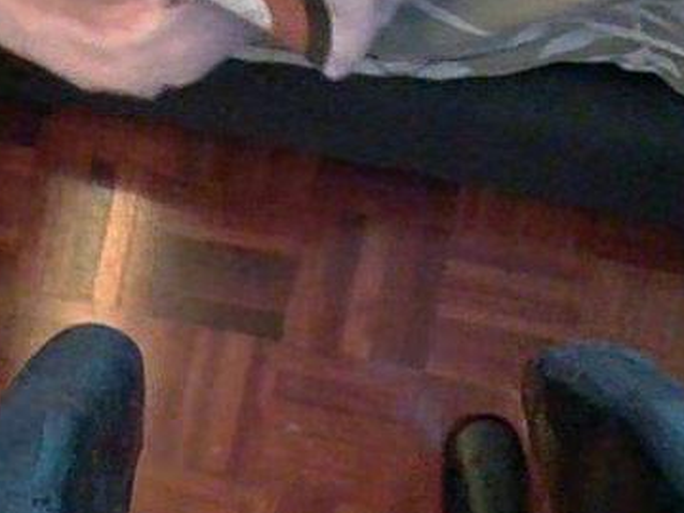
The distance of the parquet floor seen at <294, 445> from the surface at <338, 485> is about 2.0 in.
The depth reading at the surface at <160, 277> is 26.3 in.
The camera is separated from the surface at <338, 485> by 25.9 in.
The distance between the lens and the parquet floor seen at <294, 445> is 26.0 in.
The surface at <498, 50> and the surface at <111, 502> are 13.6 in apart.
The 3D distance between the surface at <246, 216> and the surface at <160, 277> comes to 3.7 in.
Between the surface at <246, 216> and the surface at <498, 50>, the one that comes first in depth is the surface at <498, 50>.
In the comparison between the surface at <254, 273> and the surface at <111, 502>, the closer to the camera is the surface at <111, 502>.
